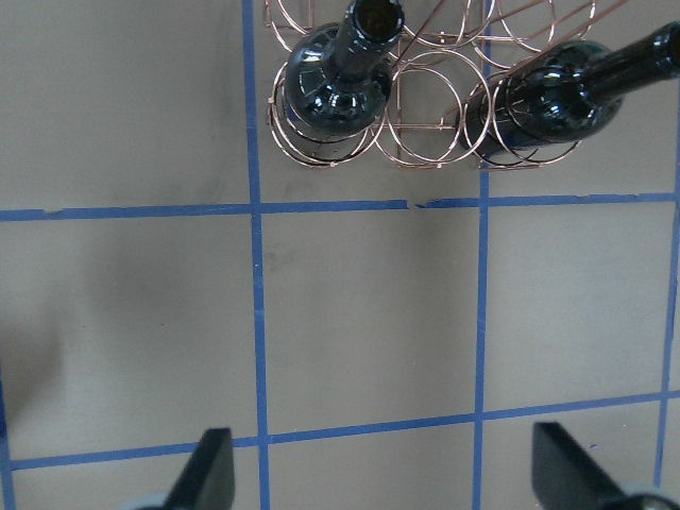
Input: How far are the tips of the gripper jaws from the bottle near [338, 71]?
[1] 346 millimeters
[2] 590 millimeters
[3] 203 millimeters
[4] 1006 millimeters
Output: [3] 203 millimeters
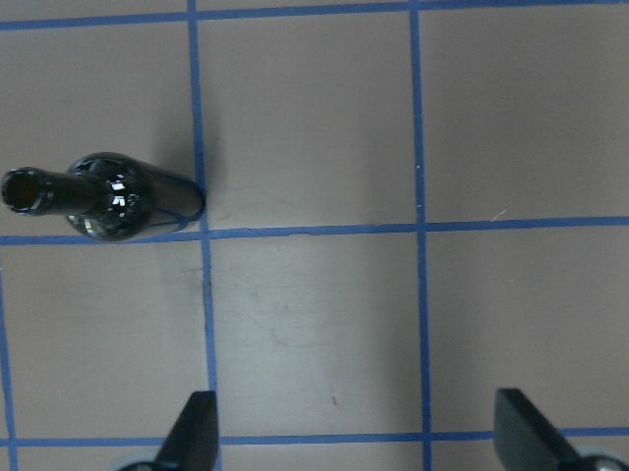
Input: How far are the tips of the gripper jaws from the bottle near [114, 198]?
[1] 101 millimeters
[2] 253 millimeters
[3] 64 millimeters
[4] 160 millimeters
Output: [2] 253 millimeters
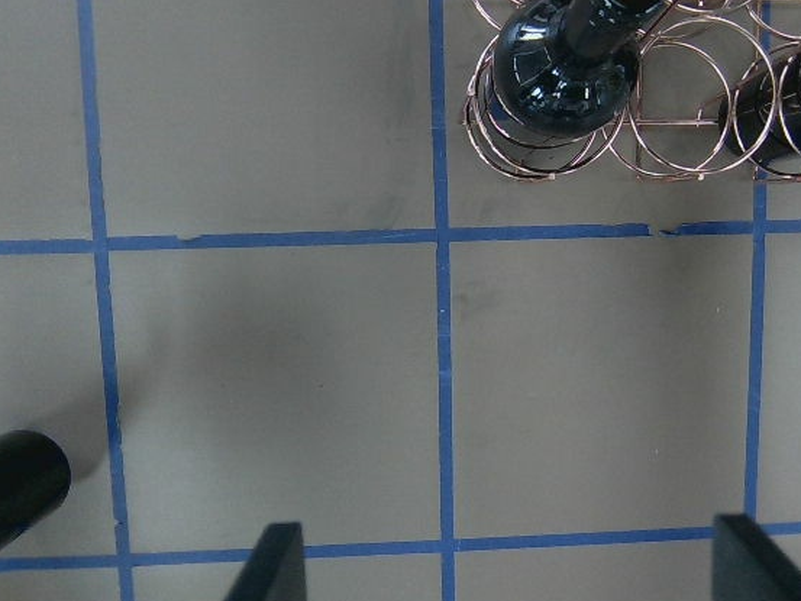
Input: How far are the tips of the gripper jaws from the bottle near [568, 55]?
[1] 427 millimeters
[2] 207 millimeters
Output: [2] 207 millimeters
